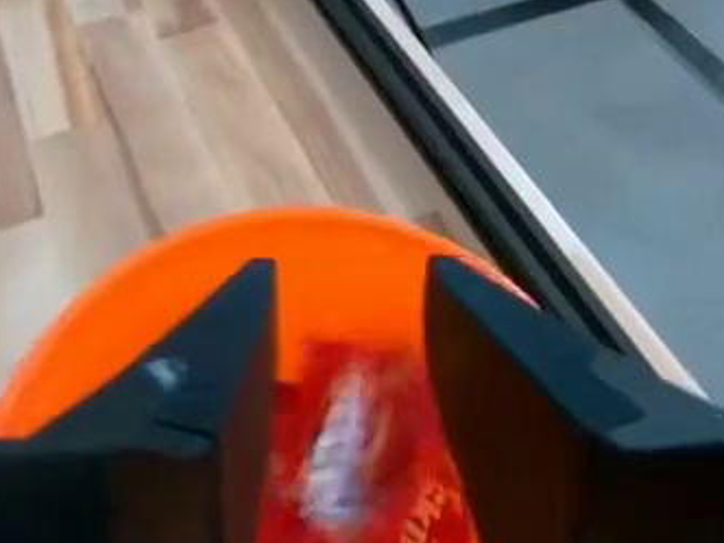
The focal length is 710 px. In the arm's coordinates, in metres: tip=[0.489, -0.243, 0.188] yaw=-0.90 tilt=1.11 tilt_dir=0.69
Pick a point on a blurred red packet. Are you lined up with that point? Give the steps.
Blurred red packet: at (347, 432)
Spot straight below the gripper: (355, 533)
Error right in the picture ≈ -0.001 m
Error up in the picture ≈ 0.026 m
Picture right, in the arm's axes = (cos(yaw), sin(yaw)) = (cos(-0.90), sin(-0.90)) = (0.622, -0.783)
Picture up, in the arm's axes = (-sin(yaw), cos(yaw)) = (0.783, 0.622)
Move = error right × picture right + error up × picture up = -0.001 × (0.622, -0.783) + 0.026 × (0.783, 0.622) = (0.020, 0.017) m
New position = tip + move = (0.489, -0.243) + (0.020, 0.017) = (0.509, -0.226) m
Length of the move = √(0.020² + 0.017²) = 0.026 m
Lined up (within 0.02 m)? 0.026 ≥ 0.02, so no
